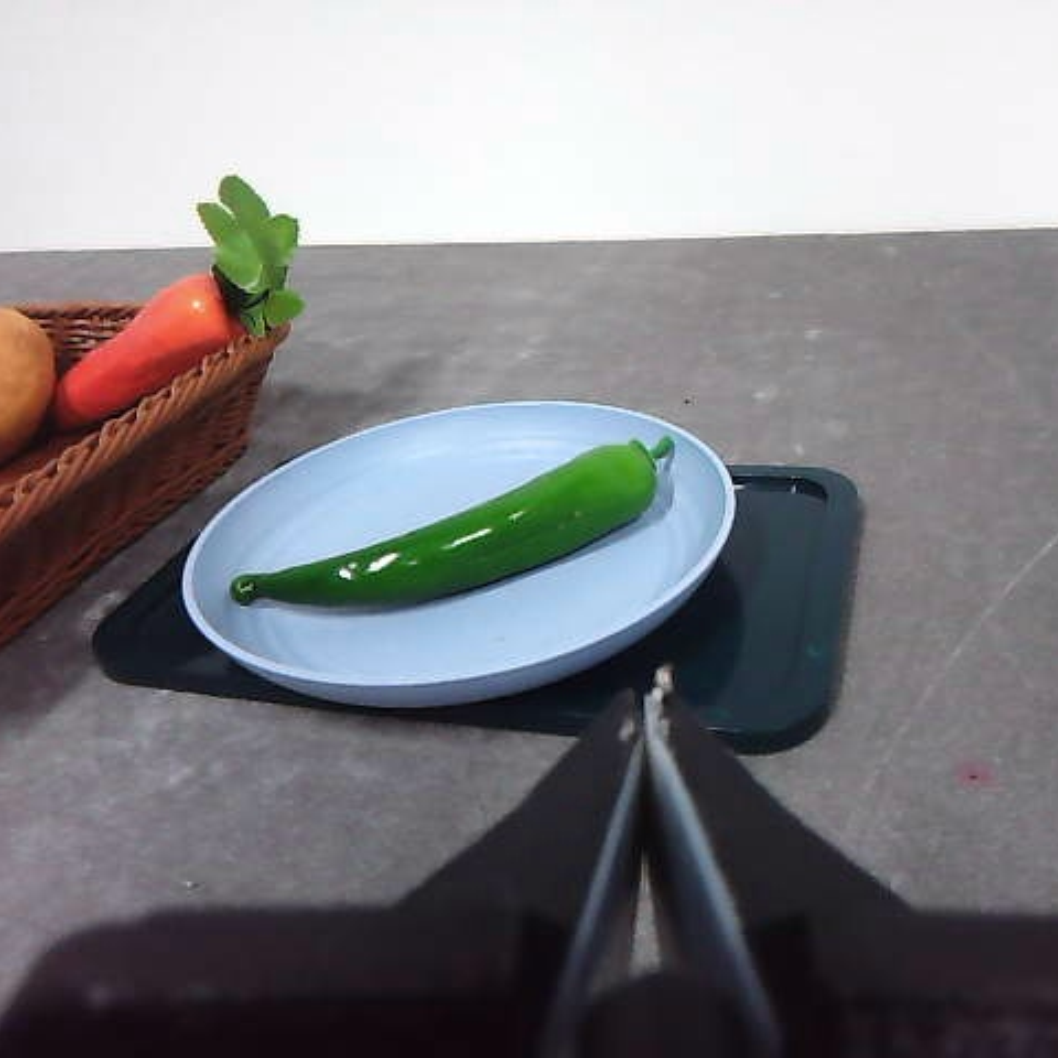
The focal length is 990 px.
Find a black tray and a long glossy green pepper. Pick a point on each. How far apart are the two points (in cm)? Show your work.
Black tray: pixel (794, 598), depth ~ 35.0 cm
Long glossy green pepper: pixel (463, 536), depth ~ 35.2 cm
Gap across the image ~ 11.9 cm
Depth gap = 35.2 - 35.0 = 0.2 cm
Straight-line distance = sqrt(gap across the image**2 + depth gap**2) = sqrt(11.9**2 + 0.2**2) = 11.9 cm
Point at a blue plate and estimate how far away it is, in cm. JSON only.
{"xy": [344, 629], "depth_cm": 34.9}
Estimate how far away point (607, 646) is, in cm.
30.2
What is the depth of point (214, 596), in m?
0.350
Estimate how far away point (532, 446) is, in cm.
43.5
